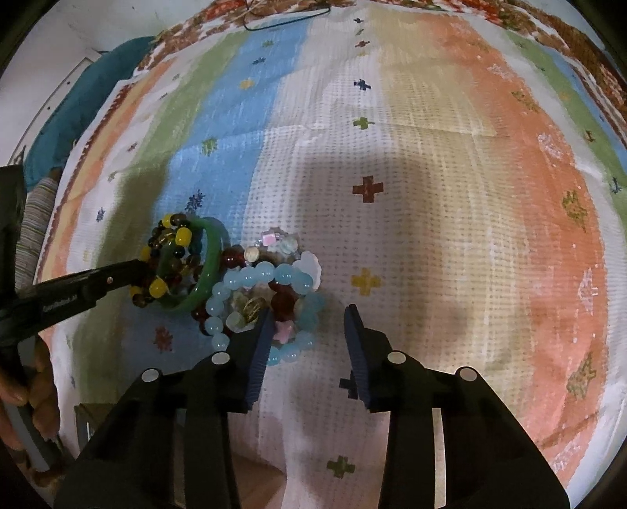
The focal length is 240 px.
Please report the distance between the lens and the striped cloth at x=431, y=156. Give it in centimetres. Just the number.
14.3
Camera distance of point x=205, y=390, in centimetres? Just the number.
6.0
Give an estimate of the distance between the striped cloth at x=431, y=156 and point x=249, y=139. Give it in centimetres. Just the number.
14.8
Estimate how far from the lens point x=285, y=74 is. Give it in centimetres. Just the number.
21.4
Depth reading at point x=249, y=139, in centimetres? Just the number.
18.7
